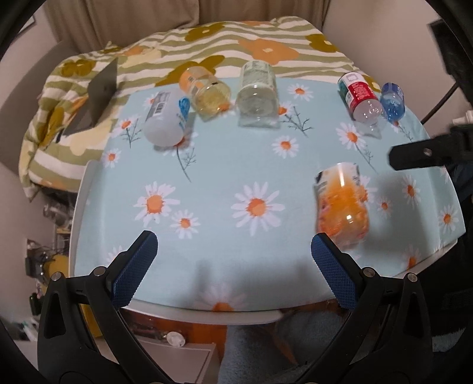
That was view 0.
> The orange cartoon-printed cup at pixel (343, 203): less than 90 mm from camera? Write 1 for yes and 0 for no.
0
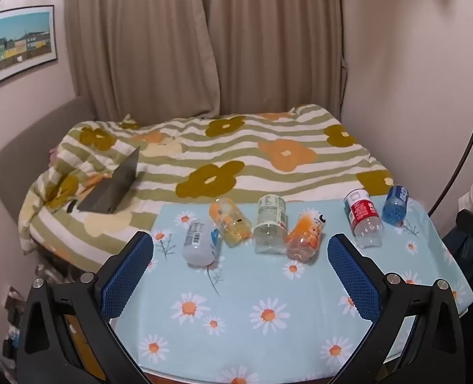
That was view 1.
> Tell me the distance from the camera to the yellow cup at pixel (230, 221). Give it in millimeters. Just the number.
390
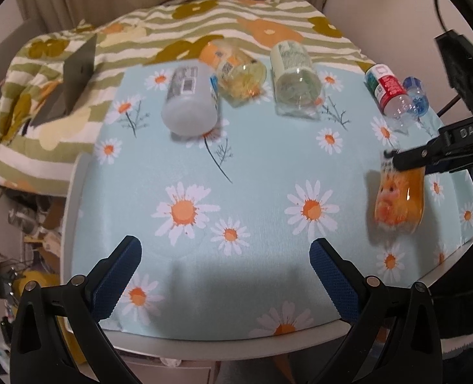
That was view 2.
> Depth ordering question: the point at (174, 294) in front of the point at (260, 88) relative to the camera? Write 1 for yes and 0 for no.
1
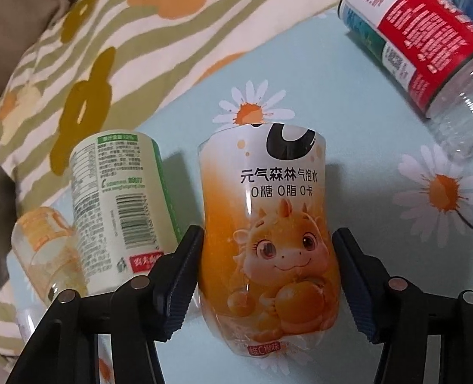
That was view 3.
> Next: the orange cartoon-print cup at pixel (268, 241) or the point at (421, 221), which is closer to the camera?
orange cartoon-print cup at pixel (268, 241)
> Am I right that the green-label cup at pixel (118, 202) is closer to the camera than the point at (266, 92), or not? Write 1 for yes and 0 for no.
1
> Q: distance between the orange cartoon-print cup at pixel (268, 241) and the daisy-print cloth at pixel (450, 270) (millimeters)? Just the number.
115
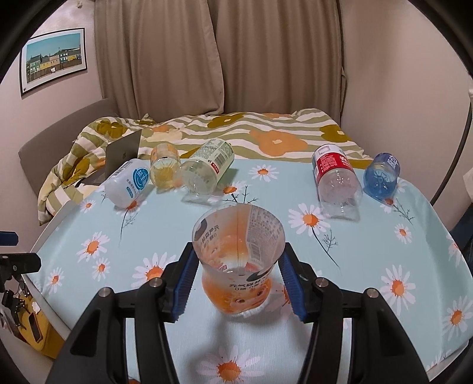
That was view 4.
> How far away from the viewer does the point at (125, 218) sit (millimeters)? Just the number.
256
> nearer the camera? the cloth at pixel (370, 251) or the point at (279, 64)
cloth at pixel (370, 251)
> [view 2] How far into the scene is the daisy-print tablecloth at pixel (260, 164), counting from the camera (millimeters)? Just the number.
218
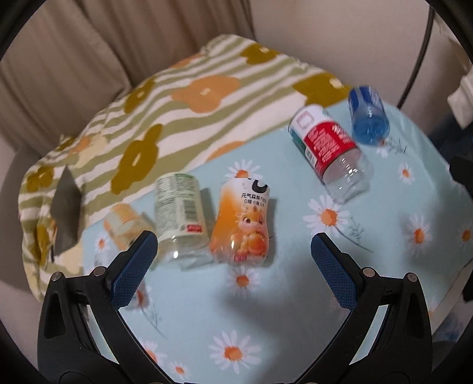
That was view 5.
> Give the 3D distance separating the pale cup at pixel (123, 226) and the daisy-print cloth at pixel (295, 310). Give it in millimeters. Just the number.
233
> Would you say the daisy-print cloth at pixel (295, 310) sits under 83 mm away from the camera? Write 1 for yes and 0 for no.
0
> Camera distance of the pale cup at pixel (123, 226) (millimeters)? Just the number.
197
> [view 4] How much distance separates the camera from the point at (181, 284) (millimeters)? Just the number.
76
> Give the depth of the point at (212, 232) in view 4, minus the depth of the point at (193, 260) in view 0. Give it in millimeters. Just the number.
-65
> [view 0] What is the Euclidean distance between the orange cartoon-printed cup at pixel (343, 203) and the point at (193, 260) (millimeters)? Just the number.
175
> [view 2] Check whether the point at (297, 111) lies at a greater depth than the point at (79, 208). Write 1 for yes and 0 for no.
1
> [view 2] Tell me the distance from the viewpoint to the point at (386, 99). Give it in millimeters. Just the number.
241
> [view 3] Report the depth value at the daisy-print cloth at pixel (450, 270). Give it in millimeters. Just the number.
110
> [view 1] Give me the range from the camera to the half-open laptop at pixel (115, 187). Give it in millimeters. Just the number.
740
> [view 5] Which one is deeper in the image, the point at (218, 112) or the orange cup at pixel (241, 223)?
point at (218, 112)
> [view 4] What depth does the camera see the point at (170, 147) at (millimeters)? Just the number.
321
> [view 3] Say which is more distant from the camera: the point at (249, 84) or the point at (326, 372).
point at (249, 84)
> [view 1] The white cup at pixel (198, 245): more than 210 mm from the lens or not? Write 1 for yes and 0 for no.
1
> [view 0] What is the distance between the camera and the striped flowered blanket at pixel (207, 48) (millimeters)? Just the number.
718
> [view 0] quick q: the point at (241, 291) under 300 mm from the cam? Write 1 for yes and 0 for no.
1
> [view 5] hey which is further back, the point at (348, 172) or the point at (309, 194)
point at (309, 194)
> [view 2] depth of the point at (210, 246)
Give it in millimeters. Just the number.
185
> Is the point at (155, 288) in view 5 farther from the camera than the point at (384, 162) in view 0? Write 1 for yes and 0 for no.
0
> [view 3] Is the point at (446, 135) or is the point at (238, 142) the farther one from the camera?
point at (446, 135)
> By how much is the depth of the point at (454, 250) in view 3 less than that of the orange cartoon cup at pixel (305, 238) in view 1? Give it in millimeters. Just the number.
232
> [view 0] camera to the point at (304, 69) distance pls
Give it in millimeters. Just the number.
618
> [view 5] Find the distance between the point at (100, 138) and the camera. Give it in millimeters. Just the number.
782
